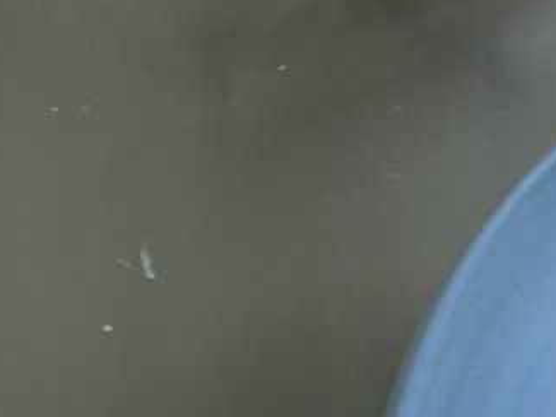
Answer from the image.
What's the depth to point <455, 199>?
Roughly 26.2 cm from the viewpoint.
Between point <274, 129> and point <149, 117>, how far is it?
Roughly 3.8 cm in a straight line.
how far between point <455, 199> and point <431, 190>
Estimated: 0.9 cm.
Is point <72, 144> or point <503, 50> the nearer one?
Looks like point <72, 144>.
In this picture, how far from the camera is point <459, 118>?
That's 26.4 cm.
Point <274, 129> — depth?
It's about 24.4 cm away.
